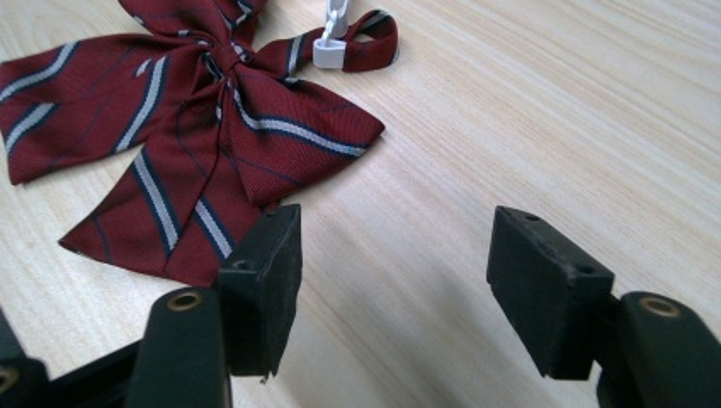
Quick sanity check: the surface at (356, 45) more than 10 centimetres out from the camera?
Yep.

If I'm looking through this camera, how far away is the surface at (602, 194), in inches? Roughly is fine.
Roughly 5 inches.

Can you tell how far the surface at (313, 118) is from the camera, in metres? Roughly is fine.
Roughly 0.13 metres.

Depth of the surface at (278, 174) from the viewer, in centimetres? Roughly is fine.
Roughly 13 centimetres.

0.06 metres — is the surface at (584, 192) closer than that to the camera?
Nope.

